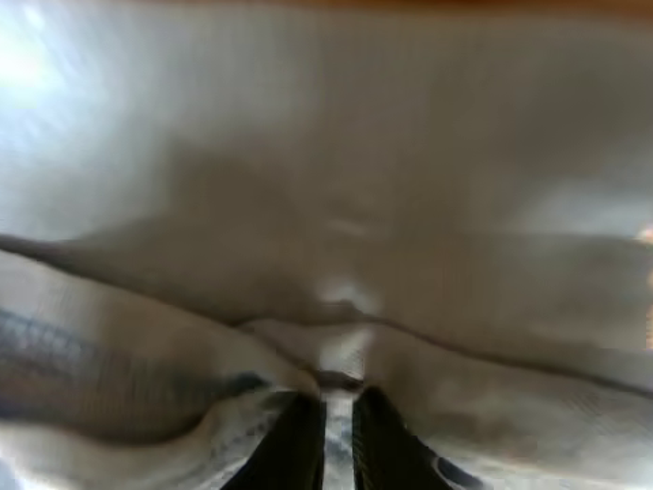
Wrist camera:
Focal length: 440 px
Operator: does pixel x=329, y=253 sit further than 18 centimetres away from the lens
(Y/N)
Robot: N
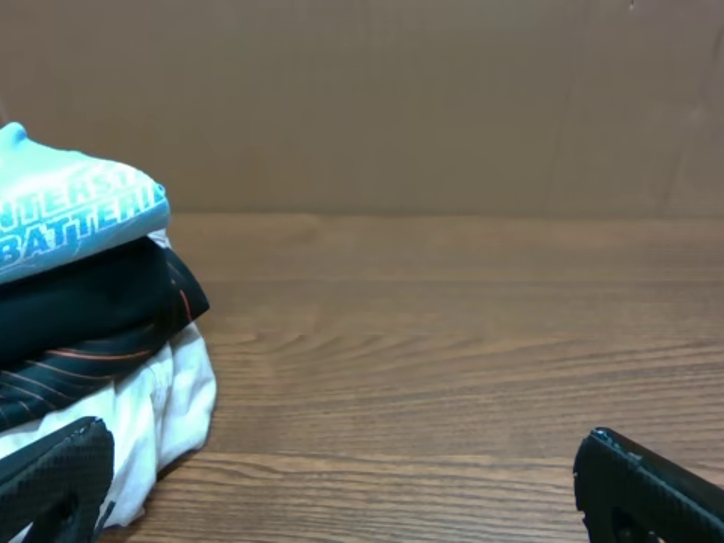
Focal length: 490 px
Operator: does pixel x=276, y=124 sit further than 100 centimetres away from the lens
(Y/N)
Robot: N
